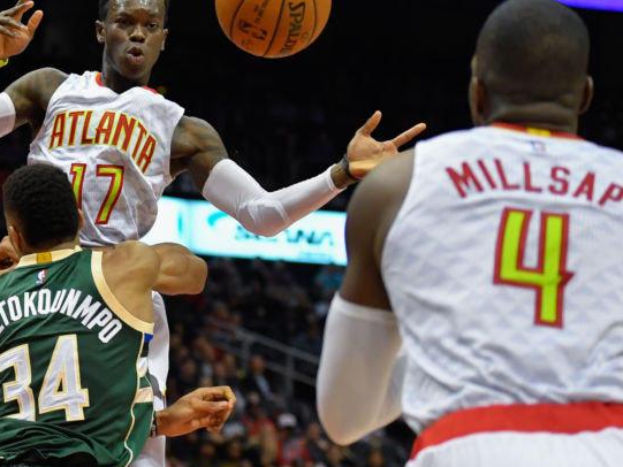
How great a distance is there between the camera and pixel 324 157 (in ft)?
75.3

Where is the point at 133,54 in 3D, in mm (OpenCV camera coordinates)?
(-719, -721, 5093)

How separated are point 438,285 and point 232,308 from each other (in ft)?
56.8

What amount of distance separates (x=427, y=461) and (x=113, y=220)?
2.69m

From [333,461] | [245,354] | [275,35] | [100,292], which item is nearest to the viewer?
[100,292]

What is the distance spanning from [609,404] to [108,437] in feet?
6.09

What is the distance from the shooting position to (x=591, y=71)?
92.8 ft

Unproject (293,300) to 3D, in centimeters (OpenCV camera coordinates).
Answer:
(-30, 109, 2038)

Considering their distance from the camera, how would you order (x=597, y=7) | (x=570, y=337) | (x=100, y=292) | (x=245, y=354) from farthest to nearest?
1. (x=597, y=7)
2. (x=245, y=354)
3. (x=100, y=292)
4. (x=570, y=337)

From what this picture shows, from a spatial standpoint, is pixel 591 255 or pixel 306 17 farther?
pixel 306 17

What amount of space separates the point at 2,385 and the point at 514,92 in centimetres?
191

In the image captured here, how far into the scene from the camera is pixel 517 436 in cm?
232

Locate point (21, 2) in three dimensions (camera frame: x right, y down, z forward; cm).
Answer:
(-106, -85, 463)

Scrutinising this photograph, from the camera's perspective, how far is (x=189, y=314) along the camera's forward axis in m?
18.5

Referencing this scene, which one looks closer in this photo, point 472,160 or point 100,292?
point 472,160

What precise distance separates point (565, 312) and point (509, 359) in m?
0.14

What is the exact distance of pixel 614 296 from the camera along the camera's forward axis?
7.96 feet

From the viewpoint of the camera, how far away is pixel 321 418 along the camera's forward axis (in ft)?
8.84

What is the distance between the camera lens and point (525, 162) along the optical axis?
2505 mm

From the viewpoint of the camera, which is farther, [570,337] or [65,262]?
[65,262]

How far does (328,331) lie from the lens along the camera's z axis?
105 inches

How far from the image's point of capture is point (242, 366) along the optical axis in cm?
1800

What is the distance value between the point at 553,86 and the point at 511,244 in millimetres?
395
